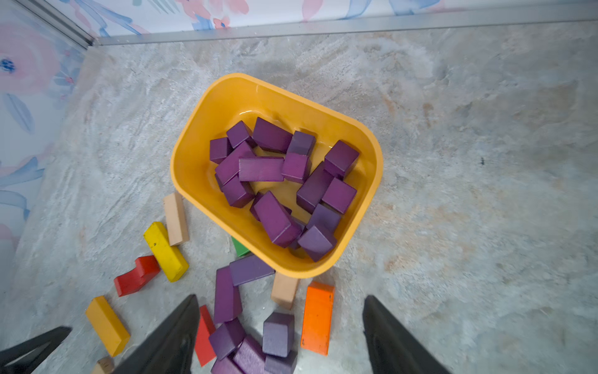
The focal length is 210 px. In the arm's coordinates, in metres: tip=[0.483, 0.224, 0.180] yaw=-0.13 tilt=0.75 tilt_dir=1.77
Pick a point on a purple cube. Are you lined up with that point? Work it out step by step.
Purple cube: at (272, 138)
Spot straight below the gripper: (318, 275)
Error right in the image ≈ -0.061 m
Error up in the image ≈ 0.147 m
Image right, in the arm's axes = (cos(yaw), sin(yaw)) = (cos(-0.13), sin(-0.13)) = (0.992, -0.130)
Image up, in the arm's axes = (-sin(yaw), cos(yaw)) = (0.130, 0.992)
Move = error right * image right + error up * image up = -0.061 * (0.992, -0.130) + 0.147 * (0.130, 0.992) = (-0.041, 0.154) m
Target = tip + move = (0.483, 0.224) + (-0.041, 0.154) = (0.442, 0.378) m
Distance to move = sqrt((-0.041)^2 + 0.154^2) = 0.159 m
Lined up (within 0.02 m)? 0.159 >= 0.02, so no
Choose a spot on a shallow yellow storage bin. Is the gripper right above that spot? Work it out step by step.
Shallow yellow storage bin: at (239, 98)
Spot straight below the gripper: (318, 275)
Error right in the image ≈ -0.108 m
Error up in the image ≈ 0.208 m
Image right, in the arm's axes = (cos(yaw), sin(yaw)) = (cos(-0.13), sin(-0.13)) = (0.992, -0.130)
Image up, in the arm's axes = (-sin(yaw), cos(yaw)) = (0.130, 0.992)
Move = error right * image right + error up * image up = -0.108 * (0.992, -0.130) + 0.208 * (0.130, 0.992) = (-0.080, 0.220) m
Target = tip + move = (0.483, 0.224) + (-0.080, 0.220) = (0.403, 0.444) m
Distance to move = sqrt((-0.080)^2 + 0.220^2) = 0.234 m
Lined up (within 0.02 m)? 0.234 >= 0.02, so no
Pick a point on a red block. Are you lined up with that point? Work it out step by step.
Red block: at (129, 282)
Spot straight below the gripper: (318, 275)
Error right in the image ≈ -0.284 m
Error up in the image ≈ -0.030 m
Image right, in the arm's axes = (cos(yaw), sin(yaw)) = (cos(-0.13), sin(-0.13)) = (0.992, -0.130)
Image up, in the arm's axes = (-sin(yaw), cos(yaw)) = (0.130, 0.992)
Move = error right * image right + error up * image up = -0.284 * (0.992, -0.130) + (-0.030) * (0.130, 0.992) = (-0.286, 0.007) m
Target = tip + move = (0.483, 0.224) + (-0.286, 0.007) = (0.197, 0.231) m
Distance to move = sqrt((-0.286)^2 + 0.007^2) = 0.286 m
Lined up (within 0.02 m)? 0.286 >= 0.02, so no
